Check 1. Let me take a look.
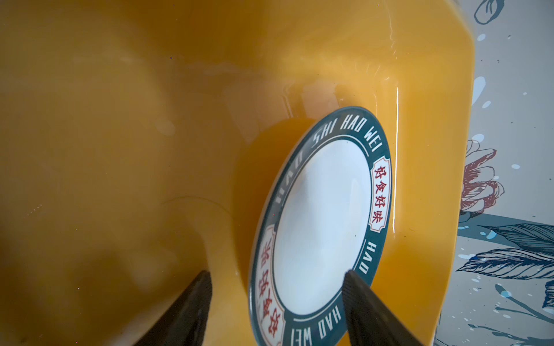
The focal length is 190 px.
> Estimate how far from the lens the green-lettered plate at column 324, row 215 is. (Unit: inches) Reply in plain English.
Roughly 5.8 inches from the viewpoint.
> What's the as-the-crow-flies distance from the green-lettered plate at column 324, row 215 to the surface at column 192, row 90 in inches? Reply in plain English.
Somewhere around 4.6 inches.
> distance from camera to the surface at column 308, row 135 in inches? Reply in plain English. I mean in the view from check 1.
Close to 4.0 inches.
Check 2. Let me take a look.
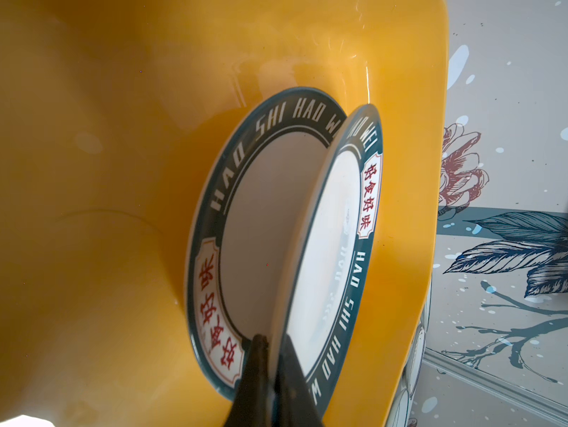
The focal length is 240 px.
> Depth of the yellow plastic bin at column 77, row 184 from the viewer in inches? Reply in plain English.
About 3.1 inches.
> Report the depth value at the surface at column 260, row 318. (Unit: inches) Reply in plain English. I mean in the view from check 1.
4.0 inches or so.
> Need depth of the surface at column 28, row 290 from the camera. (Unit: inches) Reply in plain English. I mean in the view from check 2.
I'd estimate 2.8 inches.
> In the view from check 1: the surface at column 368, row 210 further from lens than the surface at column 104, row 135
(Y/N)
Y
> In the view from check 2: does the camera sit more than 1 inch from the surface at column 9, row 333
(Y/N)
Y
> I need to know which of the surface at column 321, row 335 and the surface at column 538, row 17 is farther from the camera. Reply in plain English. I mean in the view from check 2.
I think the surface at column 538, row 17.
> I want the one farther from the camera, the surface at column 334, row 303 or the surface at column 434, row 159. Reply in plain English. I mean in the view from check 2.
The surface at column 434, row 159 is the more distant one.
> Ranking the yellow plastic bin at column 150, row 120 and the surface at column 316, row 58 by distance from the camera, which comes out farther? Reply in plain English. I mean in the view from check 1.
That would be the surface at column 316, row 58.
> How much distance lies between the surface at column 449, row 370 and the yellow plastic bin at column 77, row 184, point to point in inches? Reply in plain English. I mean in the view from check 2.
About 46.5 inches, straight-line.
